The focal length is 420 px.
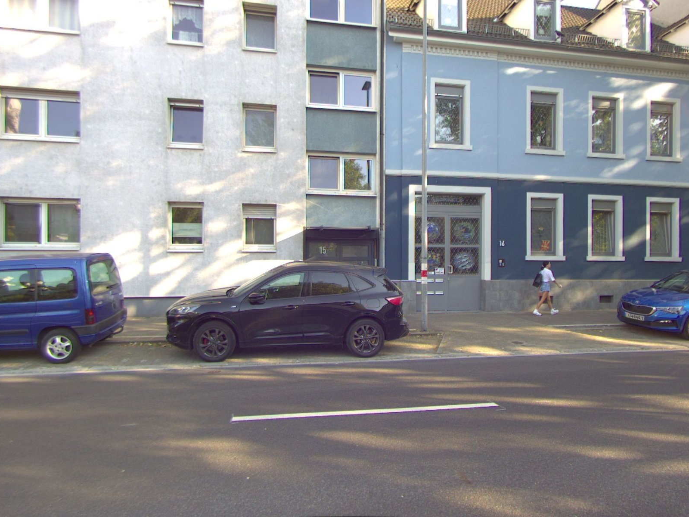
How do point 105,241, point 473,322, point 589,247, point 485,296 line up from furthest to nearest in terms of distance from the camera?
1. point 589,247
2. point 485,296
3. point 105,241
4. point 473,322

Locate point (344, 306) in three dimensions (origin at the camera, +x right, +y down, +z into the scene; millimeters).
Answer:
(6, 835, 7745)

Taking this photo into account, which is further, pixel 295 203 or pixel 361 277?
pixel 295 203

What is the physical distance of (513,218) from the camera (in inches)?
534

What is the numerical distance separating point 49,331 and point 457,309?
10.3 meters

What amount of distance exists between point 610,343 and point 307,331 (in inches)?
248

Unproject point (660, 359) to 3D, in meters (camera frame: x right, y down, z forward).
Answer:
(5.45, 1.68, 7.19)

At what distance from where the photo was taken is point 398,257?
12927mm

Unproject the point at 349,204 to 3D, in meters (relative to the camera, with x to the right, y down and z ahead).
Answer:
(0.17, -1.55, 12.71)

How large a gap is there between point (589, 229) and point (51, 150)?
664 inches

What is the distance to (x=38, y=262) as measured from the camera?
7.26m

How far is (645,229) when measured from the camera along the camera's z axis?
15.7 m

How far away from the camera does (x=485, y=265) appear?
43.8ft

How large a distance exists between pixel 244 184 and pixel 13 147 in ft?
19.3

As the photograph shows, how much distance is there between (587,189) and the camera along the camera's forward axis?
1405 cm

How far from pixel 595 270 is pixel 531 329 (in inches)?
229

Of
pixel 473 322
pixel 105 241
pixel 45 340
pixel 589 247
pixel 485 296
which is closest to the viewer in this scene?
pixel 45 340

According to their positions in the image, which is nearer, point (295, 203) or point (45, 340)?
point (45, 340)

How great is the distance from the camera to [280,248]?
12.3m

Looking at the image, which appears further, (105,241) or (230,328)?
(105,241)

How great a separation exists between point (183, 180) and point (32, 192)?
3762 mm

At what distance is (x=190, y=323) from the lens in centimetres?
737

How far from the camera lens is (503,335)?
929 centimetres
